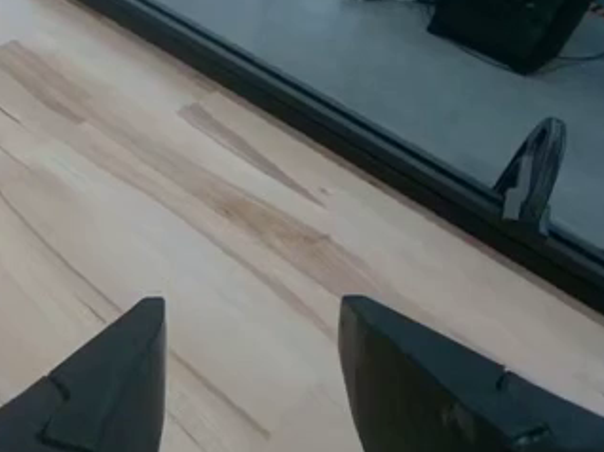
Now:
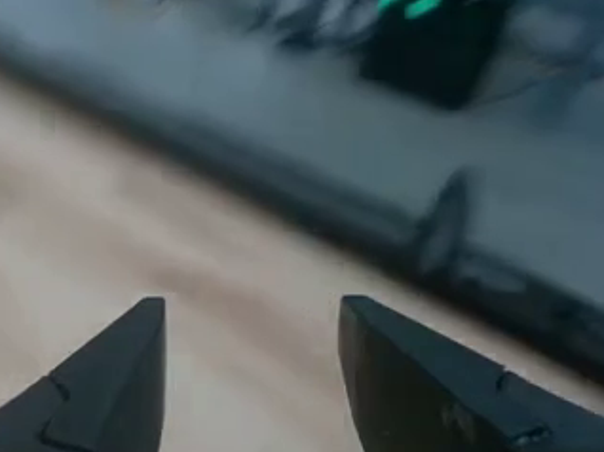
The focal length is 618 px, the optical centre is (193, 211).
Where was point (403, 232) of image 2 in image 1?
[475, 189]
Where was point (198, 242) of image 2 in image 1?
[263, 178]
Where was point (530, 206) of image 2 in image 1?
[602, 178]
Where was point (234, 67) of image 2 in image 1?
[302, 10]
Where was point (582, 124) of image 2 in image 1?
out of view
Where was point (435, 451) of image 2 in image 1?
on the gripper
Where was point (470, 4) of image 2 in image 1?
out of view
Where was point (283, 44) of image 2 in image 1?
out of view
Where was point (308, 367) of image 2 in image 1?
hidden
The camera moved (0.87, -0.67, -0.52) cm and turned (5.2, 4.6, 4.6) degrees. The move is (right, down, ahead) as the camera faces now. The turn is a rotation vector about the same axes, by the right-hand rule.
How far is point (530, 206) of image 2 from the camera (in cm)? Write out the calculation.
Same point in image 1: (602, 178)
Lens distortion: small
With the camera's turn undone = (602, 178) rotated by (-5.2, -4.6, -4.6) degrees = (532, 205)
Shift in x = 532 − 530 = 2 px, too small to triangulate
Estimated depth ≈ 209.2 cm
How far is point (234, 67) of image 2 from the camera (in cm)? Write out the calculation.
Same point in image 1: (302, 10)
Lens distortion: small
With the camera's turn undone = (302, 10) rotated by (-5.2, -4.6, -4.6) degrees = (236, 66)
Shift in x = 236 − 234 = 2 px, too small to triangulate
Estimated depth ≈ 261.9 cm
